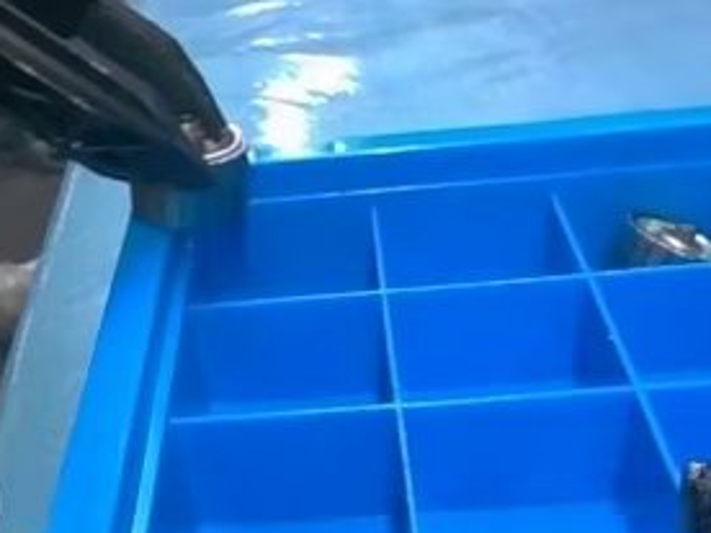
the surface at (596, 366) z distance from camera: 27.3 cm
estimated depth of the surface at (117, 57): 25.2 cm
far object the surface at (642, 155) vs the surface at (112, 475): the surface at (642, 155)
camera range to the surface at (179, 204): 26.7 cm
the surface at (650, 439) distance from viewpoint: 24.3 cm
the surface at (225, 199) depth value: 27.8 cm
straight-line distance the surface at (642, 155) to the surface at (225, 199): 11.7 cm
